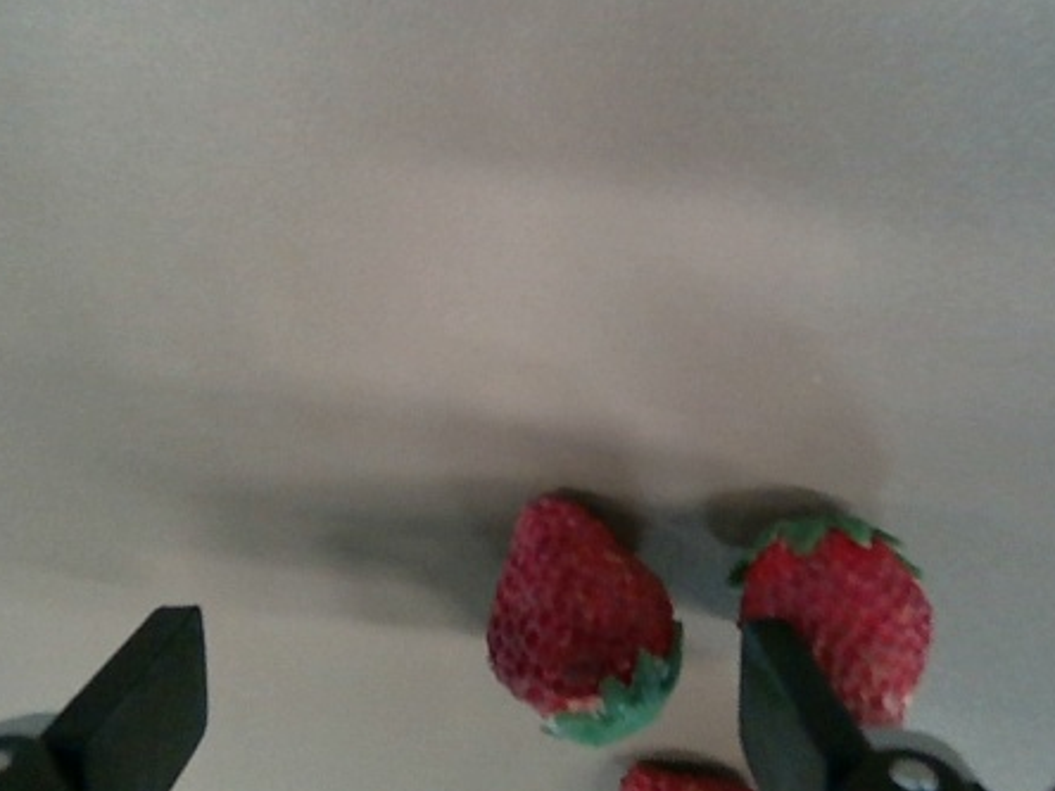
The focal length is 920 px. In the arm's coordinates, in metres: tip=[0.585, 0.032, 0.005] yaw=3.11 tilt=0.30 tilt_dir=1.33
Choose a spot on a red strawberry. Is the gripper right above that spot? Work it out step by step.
Red strawberry: at (583, 637)
Going straight down, the gripper lands at: (490, 597)
Gap right in the image ≈ 0.017 m
Gap up in the image ≈ 0.018 m (measured parallel to the ground, though from here the point appears below the landing spot)
Image right, in the arm's axes = (cos(yaw), sin(yaw)) = (cos(3.11), sin(3.11)) = (-1.000, 0.032)
Image up, in the arm's axes = (-sin(yaw), cos(yaw)) = (-0.032, -1.000)
Move = gap right × image right + gap up × image up = 0.017 × (-1.000, 0.032) + 0.018 × (-0.032, -1.000) = (-0.018, -0.017) m
New position = tip + move = (0.585, 0.032) + (-0.018, -0.017) = (0.567, 0.015) m
Distance to move = √((-0.018)² + (-0.017)²) = 0.025 m
Lined up (within 0.02 m)? 0.025 ≥ 0.02, so no
